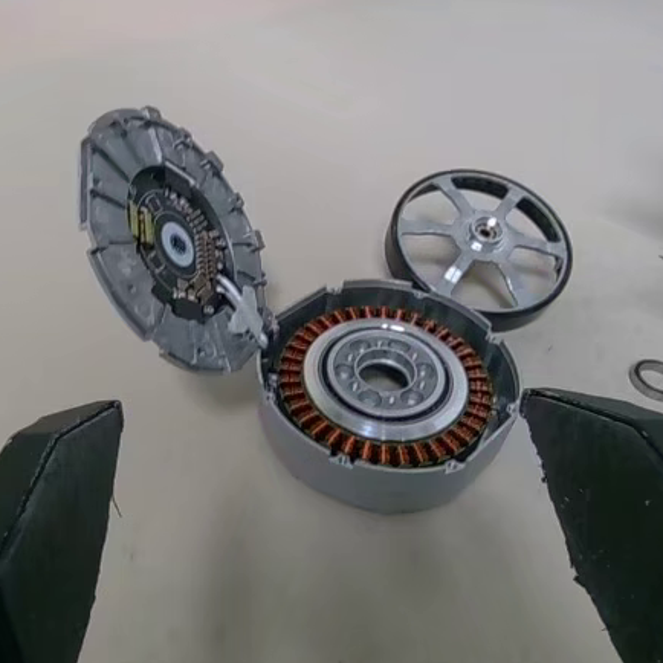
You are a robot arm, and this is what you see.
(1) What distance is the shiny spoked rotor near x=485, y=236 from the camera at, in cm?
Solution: ~26.2 centimeters.
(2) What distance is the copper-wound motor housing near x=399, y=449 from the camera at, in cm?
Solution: ~19.1 centimeters.
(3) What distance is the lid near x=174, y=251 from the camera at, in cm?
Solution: ~19.5 centimeters.
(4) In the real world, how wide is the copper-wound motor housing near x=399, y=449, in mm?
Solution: ~86 millimeters.
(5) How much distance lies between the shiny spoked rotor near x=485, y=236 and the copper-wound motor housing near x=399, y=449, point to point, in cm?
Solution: ~12.2 centimeters.
